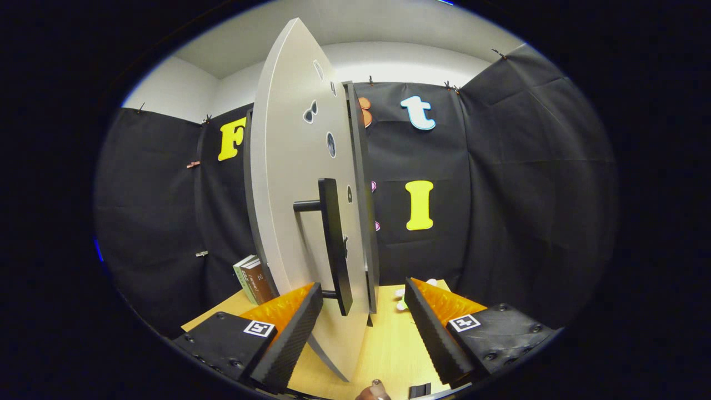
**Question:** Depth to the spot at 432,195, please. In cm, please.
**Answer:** around 82.1 centimetres

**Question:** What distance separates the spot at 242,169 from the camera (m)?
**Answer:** around 0.838 metres

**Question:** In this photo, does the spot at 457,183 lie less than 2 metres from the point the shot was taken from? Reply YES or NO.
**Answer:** YES

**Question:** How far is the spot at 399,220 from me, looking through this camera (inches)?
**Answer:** around 33.4 inches

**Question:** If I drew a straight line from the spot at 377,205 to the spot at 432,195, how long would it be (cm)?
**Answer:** around 26.8 centimetres

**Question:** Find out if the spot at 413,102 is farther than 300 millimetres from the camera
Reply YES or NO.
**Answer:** YES

